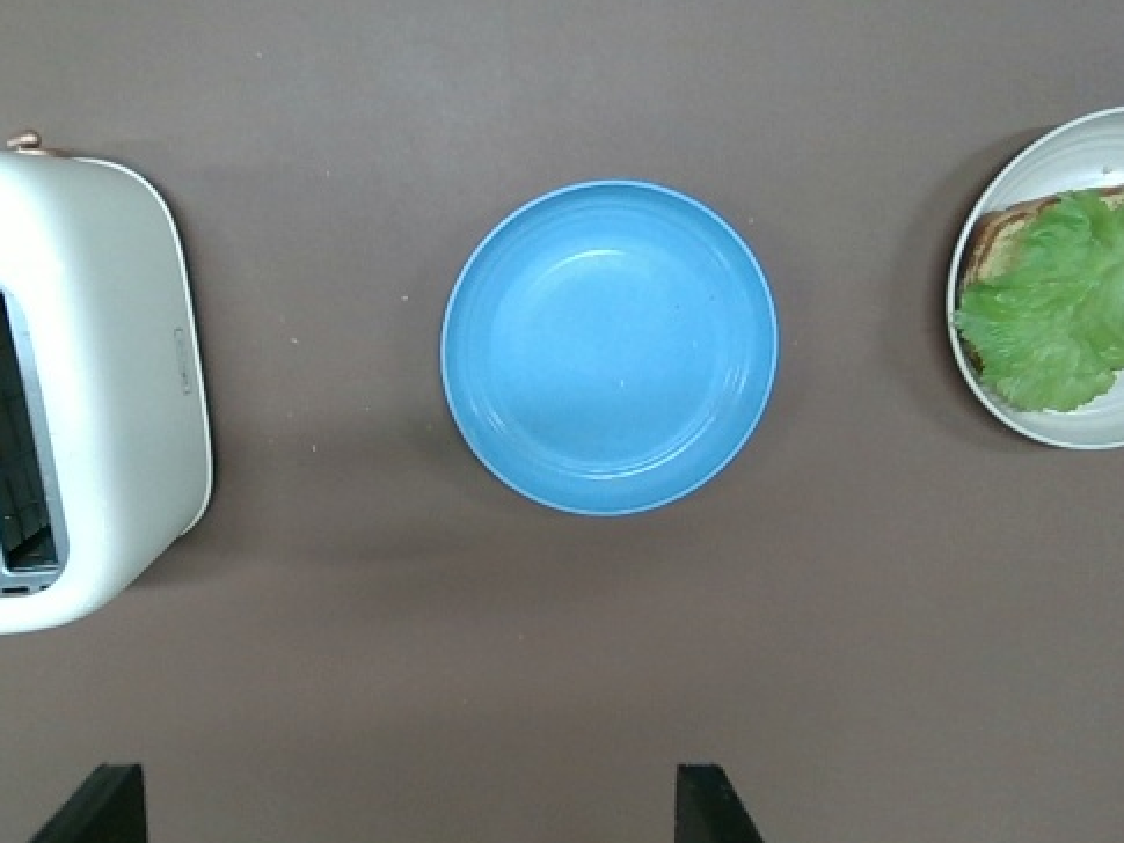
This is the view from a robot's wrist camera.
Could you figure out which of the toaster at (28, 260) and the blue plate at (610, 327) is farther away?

The blue plate.

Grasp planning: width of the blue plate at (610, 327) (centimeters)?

19.8 cm.

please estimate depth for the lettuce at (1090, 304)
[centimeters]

50.6 cm.

